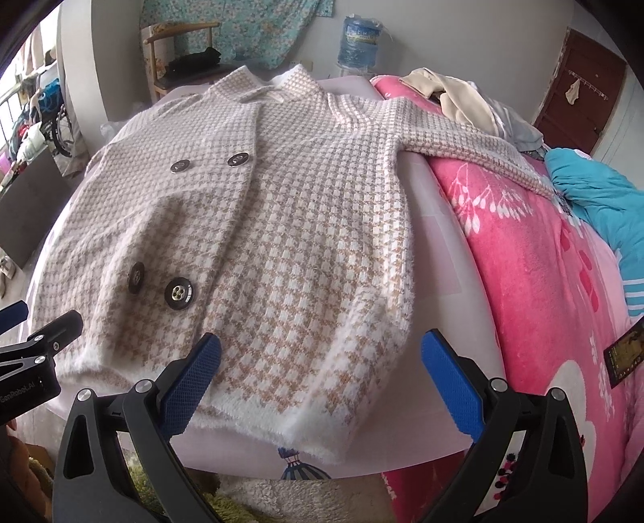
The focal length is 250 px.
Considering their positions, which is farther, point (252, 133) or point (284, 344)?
point (252, 133)

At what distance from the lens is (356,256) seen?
222mm

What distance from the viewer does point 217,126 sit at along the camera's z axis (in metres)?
0.33

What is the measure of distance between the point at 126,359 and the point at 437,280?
0.916 feet

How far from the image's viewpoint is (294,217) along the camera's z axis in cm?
23.8

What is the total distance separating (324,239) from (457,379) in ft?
0.58

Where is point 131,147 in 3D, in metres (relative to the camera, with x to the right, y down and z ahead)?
(-0.312, -0.198, 0.287)

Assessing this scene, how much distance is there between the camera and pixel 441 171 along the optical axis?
34.2 centimetres

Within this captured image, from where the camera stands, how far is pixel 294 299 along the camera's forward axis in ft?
0.63

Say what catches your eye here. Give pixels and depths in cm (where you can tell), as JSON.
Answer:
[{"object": "turquoise cloth", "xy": [595, 193]}, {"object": "tan-and-white houndstooth coat", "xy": [290, 225], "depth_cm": 23.2}, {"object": "pink flowered blanket", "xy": [555, 281]}]

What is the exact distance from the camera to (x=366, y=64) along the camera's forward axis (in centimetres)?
124.6

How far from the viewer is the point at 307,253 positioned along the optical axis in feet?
0.71

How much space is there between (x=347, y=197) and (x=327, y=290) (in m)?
0.12

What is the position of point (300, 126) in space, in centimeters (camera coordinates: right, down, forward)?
(-3.1, -22.7, 35.6)

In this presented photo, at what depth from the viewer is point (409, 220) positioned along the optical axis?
23.7 cm

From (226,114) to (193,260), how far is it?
31.6 centimetres

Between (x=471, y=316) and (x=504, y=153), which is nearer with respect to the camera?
(x=471, y=316)

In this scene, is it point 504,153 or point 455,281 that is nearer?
point 455,281
